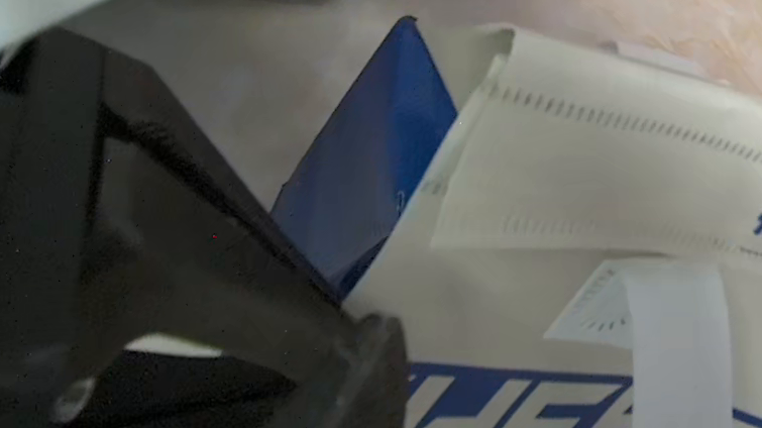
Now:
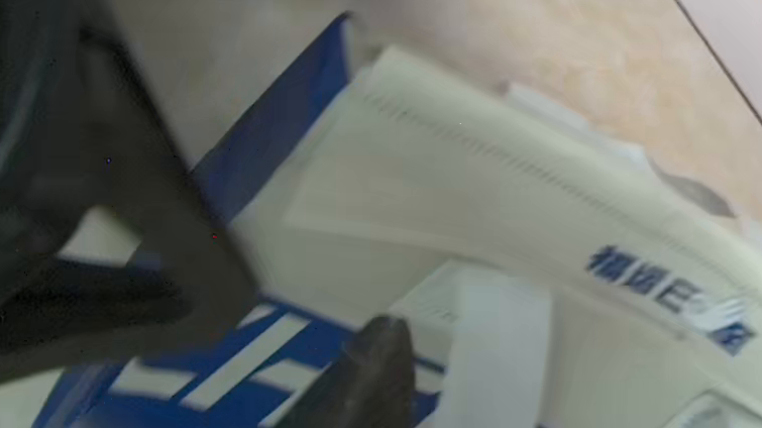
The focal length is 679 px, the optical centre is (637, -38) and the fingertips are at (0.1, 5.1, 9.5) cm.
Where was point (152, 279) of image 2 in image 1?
[264, 373]
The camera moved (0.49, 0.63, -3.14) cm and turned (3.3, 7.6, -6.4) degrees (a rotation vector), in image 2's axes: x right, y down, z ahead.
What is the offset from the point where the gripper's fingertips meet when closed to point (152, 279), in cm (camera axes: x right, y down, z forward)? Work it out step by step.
Match in image 1: (264, 373)
Lens distortion: small
Corrected for the turn = (264, 373) rotated by (-3.3, -7.6, 6.4) degrees = (65, 415)
Disparity in y = 415 - 279 = 136 px
Pixels from centre = 415 - (-38) = 453 px
Depth = (focal length * move down - pixels from centre * move ahead) / disparity = (679 * 0.63 - 453 * (-3.14)) / 136 = (427.77 - (-1422.42)) / 136 = 1850.19 / 136 = 13.6 cm
Right of the camera ~ -9.7 cm
Down from the camera ~ 5.9 cm
Offset = (right, down, depth) - fingertips = (-9.7, 5.9, 13.6) - (0.1, 5.1, 9.5) = (-9.8, 0.8, 4.1) cm
Is that point where the fingertips would close? no
